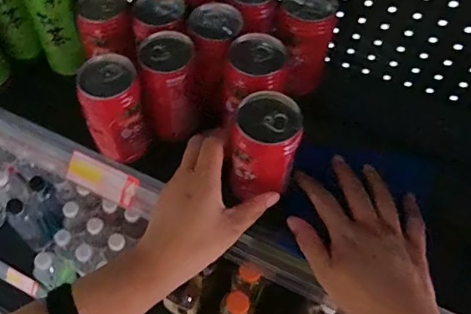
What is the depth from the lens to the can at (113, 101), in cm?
46.6
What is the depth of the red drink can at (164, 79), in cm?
48.0
